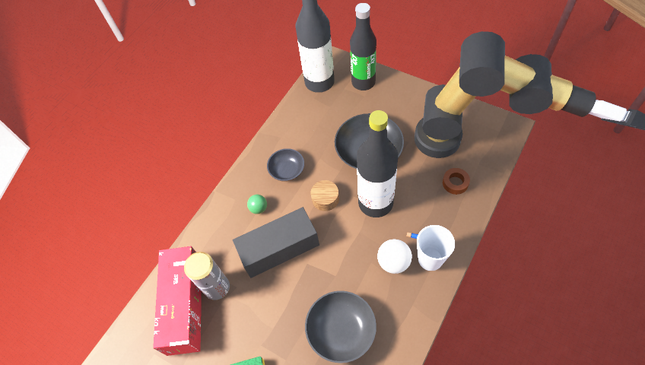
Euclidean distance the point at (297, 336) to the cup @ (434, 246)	32.4 centimetres
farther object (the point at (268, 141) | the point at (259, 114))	the point at (259, 114)
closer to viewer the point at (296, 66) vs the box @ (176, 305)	the box @ (176, 305)
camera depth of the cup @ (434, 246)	99.8 centimetres
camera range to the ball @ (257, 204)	104.9 centimetres
